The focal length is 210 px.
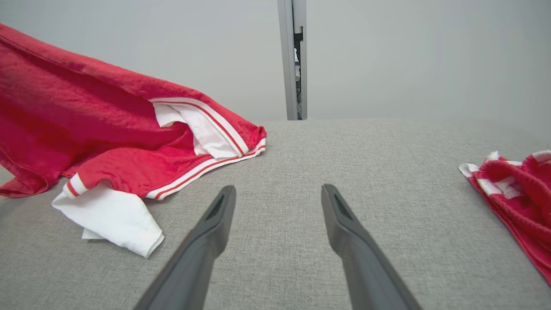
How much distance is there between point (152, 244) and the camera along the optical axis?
179 millimetres

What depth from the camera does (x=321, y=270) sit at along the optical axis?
158 millimetres

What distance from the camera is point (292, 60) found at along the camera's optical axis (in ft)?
1.996

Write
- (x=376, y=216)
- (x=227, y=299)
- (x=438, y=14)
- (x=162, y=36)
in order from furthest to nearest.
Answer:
(x=162, y=36) → (x=438, y=14) → (x=376, y=216) → (x=227, y=299)

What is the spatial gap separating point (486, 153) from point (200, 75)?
67.6 centimetres

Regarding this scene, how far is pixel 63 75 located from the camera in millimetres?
232

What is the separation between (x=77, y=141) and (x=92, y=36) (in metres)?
0.573

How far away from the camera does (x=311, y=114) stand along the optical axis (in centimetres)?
69.0

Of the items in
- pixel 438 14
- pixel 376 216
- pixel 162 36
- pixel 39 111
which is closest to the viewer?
pixel 376 216

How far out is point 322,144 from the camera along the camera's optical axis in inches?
12.31

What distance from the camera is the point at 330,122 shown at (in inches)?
15.51

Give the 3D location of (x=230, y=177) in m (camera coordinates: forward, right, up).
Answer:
(0.257, -0.053, -0.027)

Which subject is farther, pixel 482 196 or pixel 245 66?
pixel 245 66

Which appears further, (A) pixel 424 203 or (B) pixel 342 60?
(B) pixel 342 60

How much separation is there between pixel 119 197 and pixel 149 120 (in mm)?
121

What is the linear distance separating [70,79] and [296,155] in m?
0.283

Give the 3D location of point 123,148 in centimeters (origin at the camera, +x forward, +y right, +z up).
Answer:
(25.9, -18.5, 0.8)

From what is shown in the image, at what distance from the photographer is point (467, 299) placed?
0.438ft

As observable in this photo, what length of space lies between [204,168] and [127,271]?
0.129 metres

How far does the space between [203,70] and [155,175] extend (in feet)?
1.621

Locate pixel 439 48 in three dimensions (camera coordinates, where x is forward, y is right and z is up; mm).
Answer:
(538, 427, 277)

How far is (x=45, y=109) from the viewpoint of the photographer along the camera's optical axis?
234mm

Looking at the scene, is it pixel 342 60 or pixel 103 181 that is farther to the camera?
pixel 342 60
